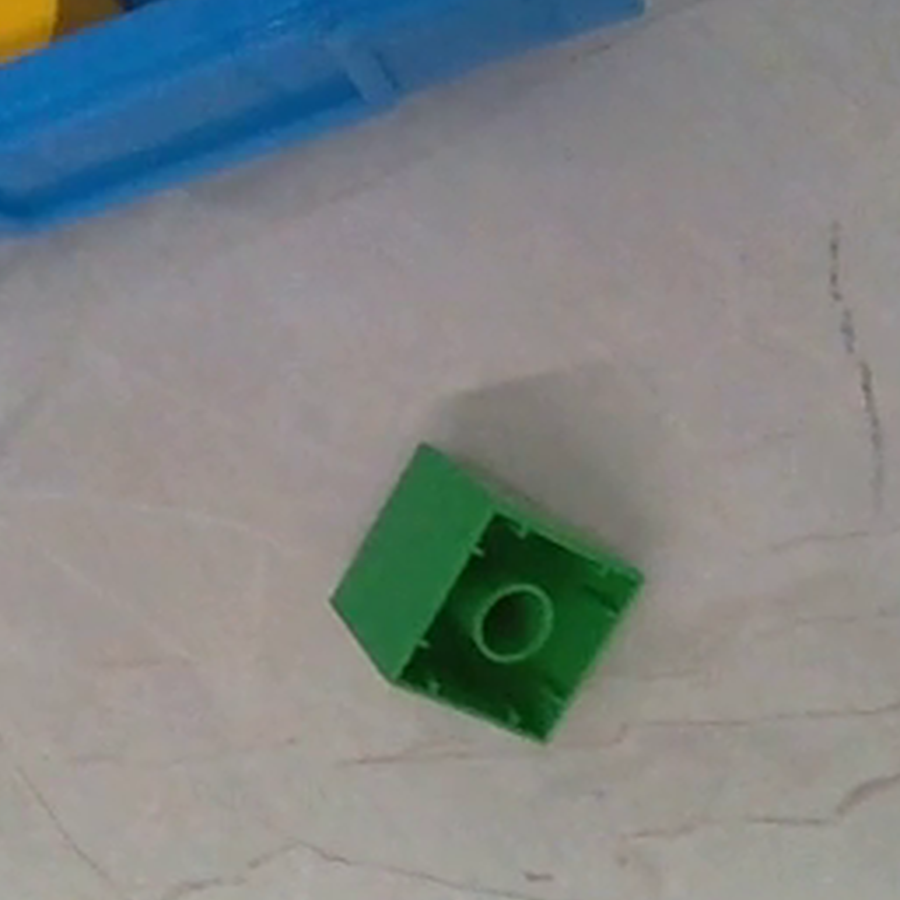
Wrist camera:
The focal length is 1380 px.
Prompt: From this photo, how wide is the green lego at (x=485, y=611)? (in centimetres)
Response: Just about 4.1 cm.

